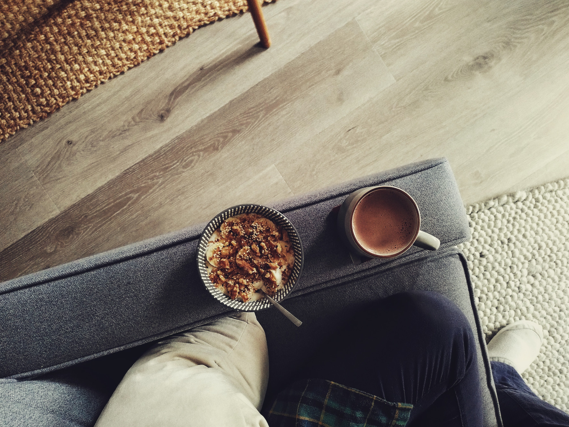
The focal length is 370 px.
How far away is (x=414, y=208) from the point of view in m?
0.68

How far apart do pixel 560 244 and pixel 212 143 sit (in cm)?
119

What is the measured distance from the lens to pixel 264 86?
4.03 ft

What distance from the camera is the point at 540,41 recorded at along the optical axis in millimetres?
1293

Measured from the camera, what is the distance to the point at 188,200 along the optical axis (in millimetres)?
1192

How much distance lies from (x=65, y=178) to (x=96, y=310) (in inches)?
24.9

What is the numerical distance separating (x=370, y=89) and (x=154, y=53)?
0.72m

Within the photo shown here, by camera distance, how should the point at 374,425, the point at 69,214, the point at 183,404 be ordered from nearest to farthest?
1. the point at 183,404
2. the point at 374,425
3. the point at 69,214

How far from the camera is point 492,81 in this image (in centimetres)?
128

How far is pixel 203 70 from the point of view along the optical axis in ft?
4.00

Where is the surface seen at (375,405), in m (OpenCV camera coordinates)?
(0.19, 0.40, 0.78)

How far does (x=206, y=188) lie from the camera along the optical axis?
1.20 metres

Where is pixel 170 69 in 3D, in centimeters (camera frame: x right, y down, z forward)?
(-38, -47, 121)

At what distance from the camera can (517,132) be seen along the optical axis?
1282 mm

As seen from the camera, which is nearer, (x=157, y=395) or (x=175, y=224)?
(x=157, y=395)

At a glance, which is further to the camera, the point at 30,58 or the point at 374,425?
the point at 30,58

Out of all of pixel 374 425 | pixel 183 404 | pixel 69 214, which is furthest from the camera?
pixel 69 214

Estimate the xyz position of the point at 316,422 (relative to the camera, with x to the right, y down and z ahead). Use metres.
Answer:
(0.06, 0.43, 0.77)

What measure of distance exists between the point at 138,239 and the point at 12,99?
61cm

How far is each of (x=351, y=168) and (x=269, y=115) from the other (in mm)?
321

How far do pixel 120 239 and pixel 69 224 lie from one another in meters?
0.17

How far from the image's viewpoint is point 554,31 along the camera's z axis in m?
1.30

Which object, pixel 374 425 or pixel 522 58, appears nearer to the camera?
pixel 374 425
